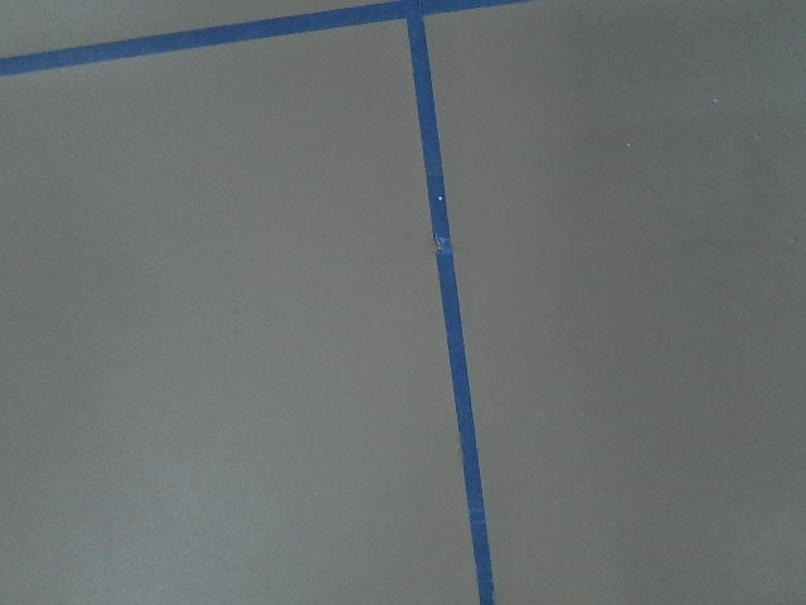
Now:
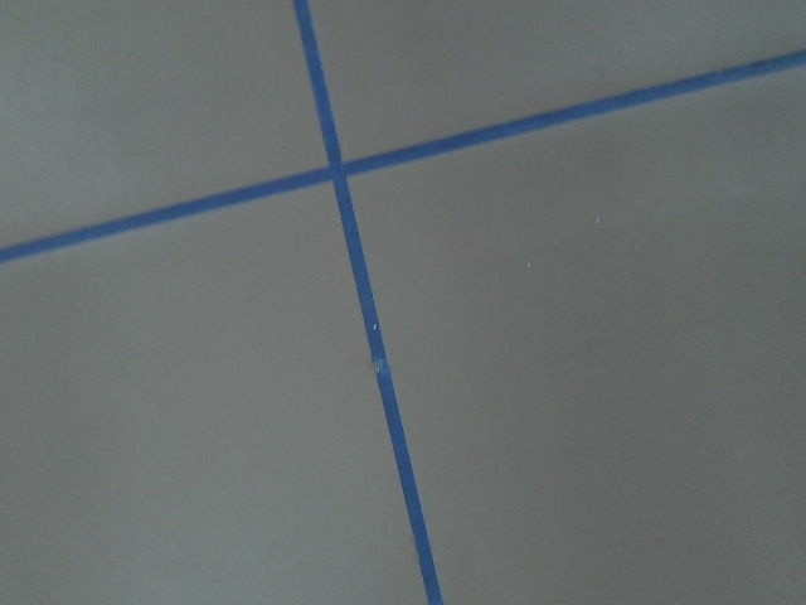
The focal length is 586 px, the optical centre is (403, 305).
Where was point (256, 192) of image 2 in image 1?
[313, 21]
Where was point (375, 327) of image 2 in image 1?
[441, 198]
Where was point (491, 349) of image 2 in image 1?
[570, 237]
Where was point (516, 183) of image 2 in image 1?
[624, 42]
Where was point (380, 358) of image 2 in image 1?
[443, 235]
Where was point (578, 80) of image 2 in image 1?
out of view
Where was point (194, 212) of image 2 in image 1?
[236, 39]
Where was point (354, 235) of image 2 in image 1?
[426, 86]
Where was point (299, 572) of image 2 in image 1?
[329, 465]
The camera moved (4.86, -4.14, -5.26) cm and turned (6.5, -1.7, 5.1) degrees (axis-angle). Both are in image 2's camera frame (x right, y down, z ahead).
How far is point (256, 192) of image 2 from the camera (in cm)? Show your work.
In image 1: (313, 21)
Lens distortion: small
With the camera's turn undone = (313, 21) rotated by (-6.5, 1.7, -5.1) degrees = (314, 108)
Shift in y = 108 − 192 = -84 px
Pixels from centre = 108 − 305 = -197 px
Depth = (focal length × move down − pixels from centre × move ahead) / shift = (586 × (-4.14) − (-197) × (-5.26)) / (-84) = (-2426.04 − 1036.22) / (-84) = -3462.26 / (-84) = 41.2 cm
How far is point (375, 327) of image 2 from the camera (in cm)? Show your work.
In image 1: (441, 198)
Lens distortion: small
With the camera's turn undone = (441, 198) rotated by (-6.5, 1.7, -5.1) degrees = (451, 262)
Shift in x = 451 − 375 = 76 px
Pixels from centre = 451 − 403 = 48 px
Depth = (focal length × move right − pixels from centre × move ahead) / shift = (586 × 4.86 − 48 × (-5.26)) / 76 = (2847.96 − (-252.48)) / 76 = 3100.44 / 76 = 40.8 cm
